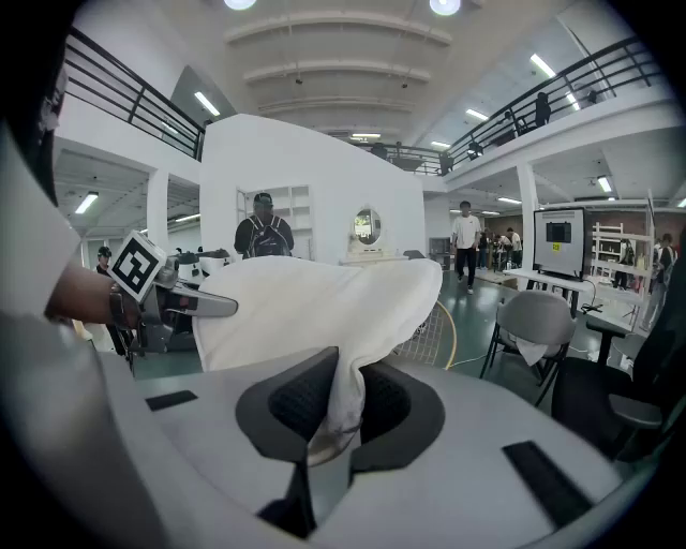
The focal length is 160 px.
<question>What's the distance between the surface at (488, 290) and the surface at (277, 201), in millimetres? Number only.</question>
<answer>4106</answer>
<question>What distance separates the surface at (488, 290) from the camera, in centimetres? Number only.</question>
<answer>256.7</answer>
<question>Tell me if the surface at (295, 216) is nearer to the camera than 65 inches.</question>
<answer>No.</answer>
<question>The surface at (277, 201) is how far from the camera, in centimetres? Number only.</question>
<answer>227.4</answer>
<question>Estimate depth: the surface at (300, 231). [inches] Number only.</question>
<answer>95.5</answer>
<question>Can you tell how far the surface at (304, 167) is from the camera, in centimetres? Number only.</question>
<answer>223.6</answer>
